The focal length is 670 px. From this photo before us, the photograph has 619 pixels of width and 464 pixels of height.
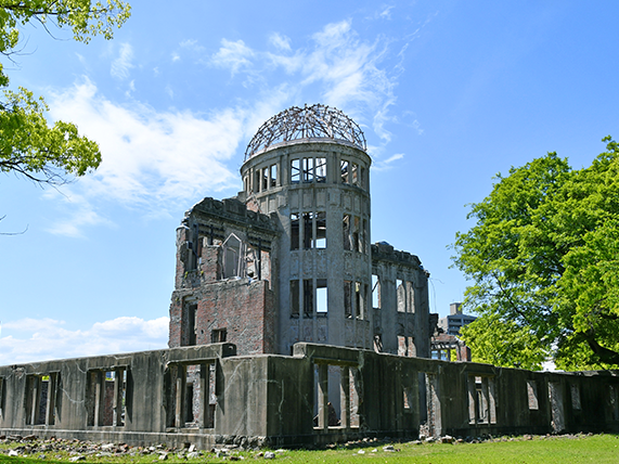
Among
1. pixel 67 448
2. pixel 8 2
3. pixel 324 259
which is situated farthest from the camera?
pixel 324 259

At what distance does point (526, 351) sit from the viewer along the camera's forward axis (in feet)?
93.4

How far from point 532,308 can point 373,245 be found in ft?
43.5

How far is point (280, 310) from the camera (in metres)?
32.5

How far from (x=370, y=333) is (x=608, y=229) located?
15.0 m

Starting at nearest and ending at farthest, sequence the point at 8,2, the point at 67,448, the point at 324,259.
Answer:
the point at 8,2
the point at 67,448
the point at 324,259

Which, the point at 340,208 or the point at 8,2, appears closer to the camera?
the point at 8,2

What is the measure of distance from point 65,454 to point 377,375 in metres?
8.74

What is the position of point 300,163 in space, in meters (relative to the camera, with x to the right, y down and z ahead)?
(-0.44, -3.47, 33.60)

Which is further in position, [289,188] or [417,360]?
[289,188]

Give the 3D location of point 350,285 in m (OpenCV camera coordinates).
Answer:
(2.09, 2.72, 33.85)

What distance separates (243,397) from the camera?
17.0 m

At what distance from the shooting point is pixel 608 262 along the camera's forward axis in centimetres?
1955

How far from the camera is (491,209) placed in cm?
3046

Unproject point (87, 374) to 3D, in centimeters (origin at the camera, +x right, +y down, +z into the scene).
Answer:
(-724, 464, 2181)

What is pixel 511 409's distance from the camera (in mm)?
24663

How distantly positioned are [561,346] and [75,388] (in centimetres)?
1981

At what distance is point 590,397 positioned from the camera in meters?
28.8

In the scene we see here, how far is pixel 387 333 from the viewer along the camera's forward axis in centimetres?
3827

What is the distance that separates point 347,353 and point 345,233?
15984mm

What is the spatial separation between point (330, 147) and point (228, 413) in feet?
62.2

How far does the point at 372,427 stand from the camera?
19251 mm

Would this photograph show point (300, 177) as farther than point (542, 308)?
Yes
